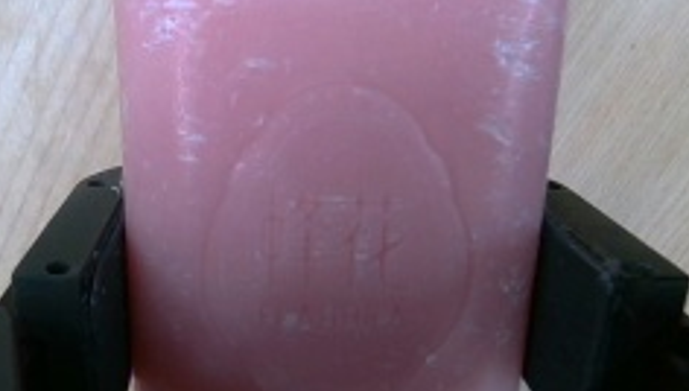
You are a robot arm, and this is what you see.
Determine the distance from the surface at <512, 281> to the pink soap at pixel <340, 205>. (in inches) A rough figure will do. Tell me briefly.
1 inch or so.
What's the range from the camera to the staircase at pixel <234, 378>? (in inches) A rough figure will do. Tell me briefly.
I can't see the staircase here.
